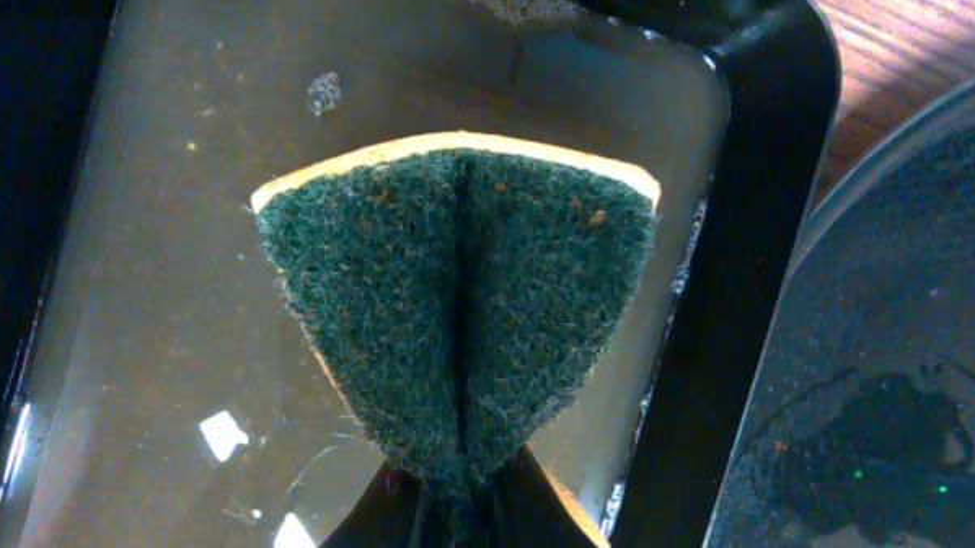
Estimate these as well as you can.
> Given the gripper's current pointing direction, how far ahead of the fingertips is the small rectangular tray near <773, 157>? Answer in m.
0.072 meters.
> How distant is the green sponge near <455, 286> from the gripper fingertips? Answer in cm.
3.6 centimeters.
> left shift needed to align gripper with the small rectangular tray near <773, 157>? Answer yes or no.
No.
